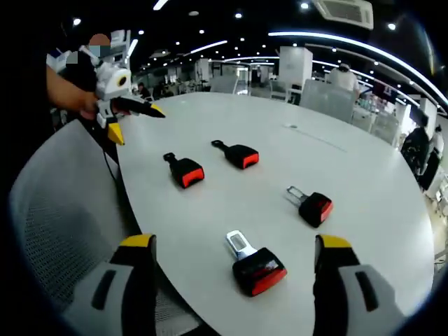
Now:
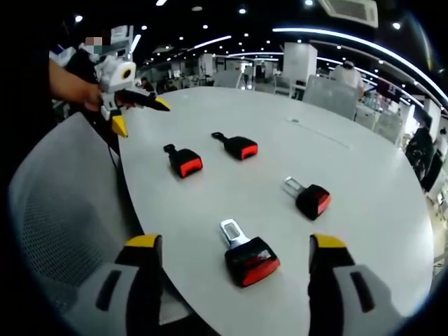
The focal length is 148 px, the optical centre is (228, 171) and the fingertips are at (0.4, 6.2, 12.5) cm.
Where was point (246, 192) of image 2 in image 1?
[249, 202]
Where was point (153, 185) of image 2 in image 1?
[154, 195]
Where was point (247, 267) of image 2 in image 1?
[255, 278]
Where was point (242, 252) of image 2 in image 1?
[250, 263]
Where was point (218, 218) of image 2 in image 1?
[223, 230]
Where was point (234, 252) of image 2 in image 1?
[241, 264]
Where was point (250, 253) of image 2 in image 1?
[257, 264]
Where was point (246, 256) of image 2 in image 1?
[253, 267]
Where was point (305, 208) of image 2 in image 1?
[308, 217]
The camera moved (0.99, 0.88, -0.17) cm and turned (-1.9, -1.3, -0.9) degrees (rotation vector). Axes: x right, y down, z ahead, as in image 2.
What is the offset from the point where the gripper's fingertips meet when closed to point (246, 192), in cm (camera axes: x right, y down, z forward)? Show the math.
In image 1: (249, 202)
Lens distortion: small
Without the rotation = (249, 202) rotated by (1.9, 1.3, 0.9) degrees = (252, 197)
Disparity in x = 252 − 246 = 6 px, too small to triangulate
Depth ≈ 24.4 cm
Right of the camera = (x − centre x) × depth / focal length = (246 − 228) × 24.4 / 148 = 3.0 cm
Down from the camera = (y − centre y) × depth / focal length = (192 − 171) × 24.4 / 148 = 3.5 cm
Offset = (right, down, depth) − fingertips = (3.0, 3.5, 24.4) − (0.4, 6.2, 12.5) = (2.6, -2.7, 11.9) cm
Between the fingers? no
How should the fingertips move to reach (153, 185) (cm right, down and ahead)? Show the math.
In image 1: (154, 195)
Lens distortion: small
Without the rotation = (154, 195) rotated by (1.9, 1.3, 0.9) degrees = (158, 189)
Disparity in x = 158 − 153 = 5 px, too small to triangulate
Depth ≈ 25.7 cm
Right of the camera ≈ -14.4 cm
Down from the camera ≈ 2.6 cm
Offset = (right, down, depth) − fingertips = (-14.4, 2.6, 25.7) − (0.4, 6.2, 12.5) = (-14.8, -3.6, 13.2) cm
Between the fingers? no
